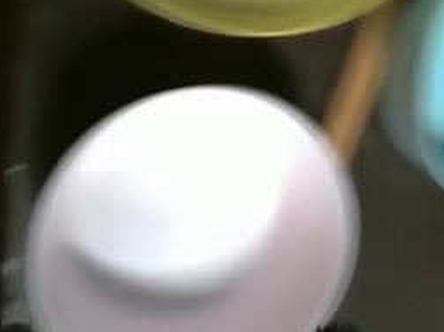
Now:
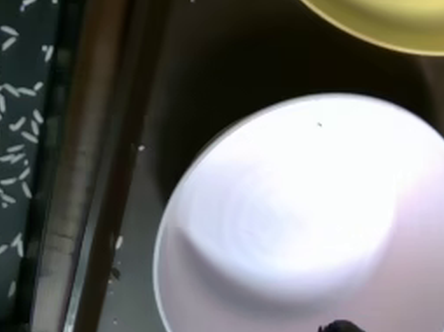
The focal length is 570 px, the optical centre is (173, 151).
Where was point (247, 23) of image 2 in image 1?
[101, 30]
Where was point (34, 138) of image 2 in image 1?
out of view
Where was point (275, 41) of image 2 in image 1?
[131, 43]
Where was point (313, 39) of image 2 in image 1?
[168, 36]
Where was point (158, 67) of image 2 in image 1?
[19, 85]
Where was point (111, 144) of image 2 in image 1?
out of view
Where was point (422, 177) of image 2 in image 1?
[289, 152]
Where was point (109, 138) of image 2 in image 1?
out of view
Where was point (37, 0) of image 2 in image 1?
out of view
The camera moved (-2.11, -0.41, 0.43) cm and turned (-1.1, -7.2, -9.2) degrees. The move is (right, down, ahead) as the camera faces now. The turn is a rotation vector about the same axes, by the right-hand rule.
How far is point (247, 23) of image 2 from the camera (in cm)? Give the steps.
Match in image 1: (101, 30)
Lens distortion: small
Corrected for the turn = (101, 30) rotated by (1.1, 7.2, 9.2) degrees = (194, 15)
Disparity in x = 194 - 247 = -53 px
Pixels from centre = 194 - 173 = 21 px
Depth = (focal length · move right - pixels from centre · move ahead) / disparity = (570 · (-2.11) - 21 · 0.43) / (-53) = (-1202.7 - 9.03) / (-53) = -1211.73 / (-53) = 22.9 cm
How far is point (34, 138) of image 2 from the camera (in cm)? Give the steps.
Match in image 1: out of view, so can't triangulate
Estimated depth ≈ 22.3 cm
